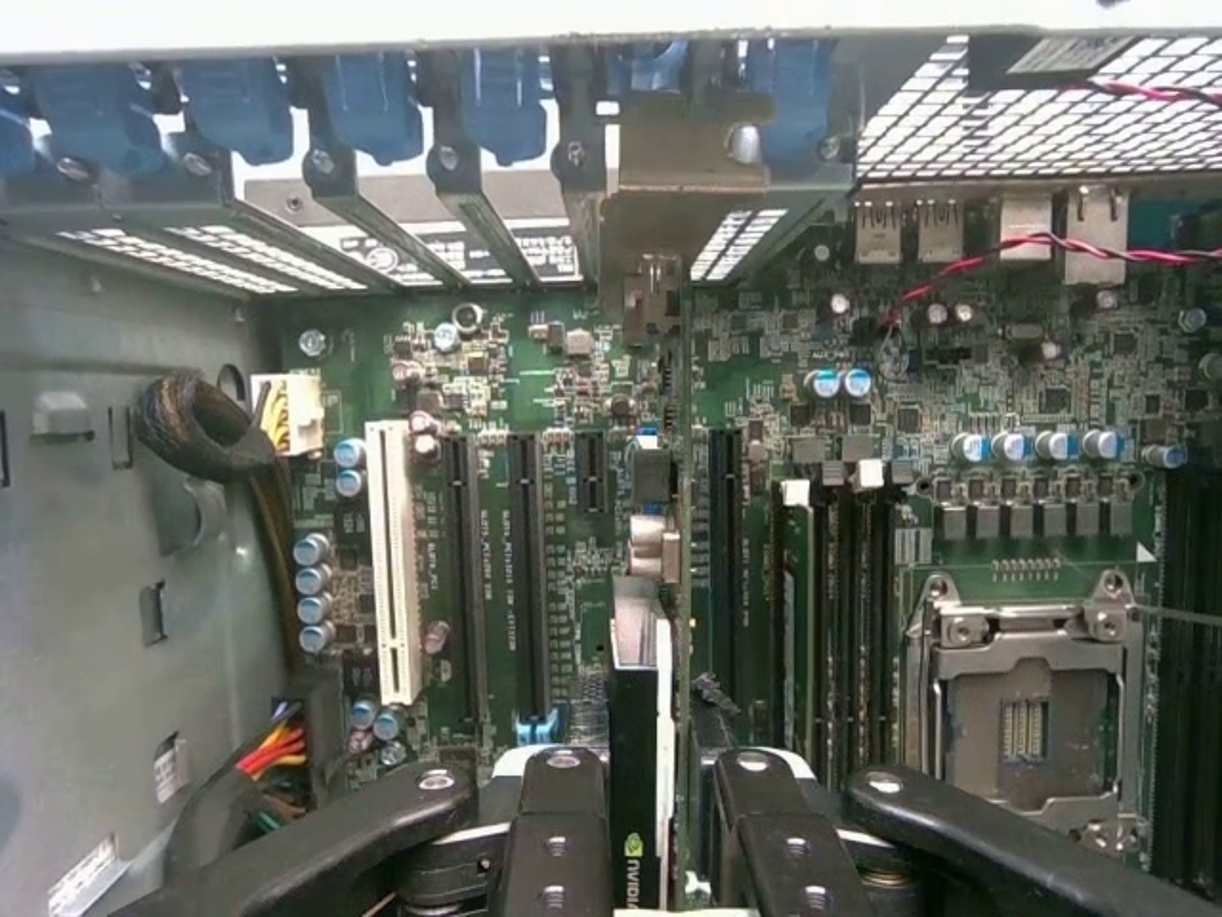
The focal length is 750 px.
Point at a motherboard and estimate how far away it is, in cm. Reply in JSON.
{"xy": [930, 476], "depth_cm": 23.4}
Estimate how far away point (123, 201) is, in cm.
12.2
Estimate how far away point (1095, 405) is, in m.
0.232
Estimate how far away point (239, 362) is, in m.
0.221
